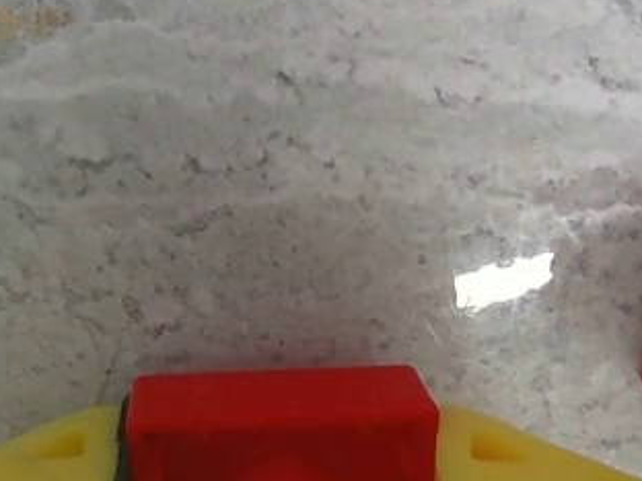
* **point (284, 181) depth value:** 92 millimeters
* **camera range to point (229, 79):** 87 millimeters
* **depth at point (416, 251):** 97 millimeters
* **d(point (416, 251), point (461, 346)):** 14 millimeters
* **point (387, 436) depth (from camera):** 83 millimeters
* **distance from camera to point (3, 313):** 90 millimeters
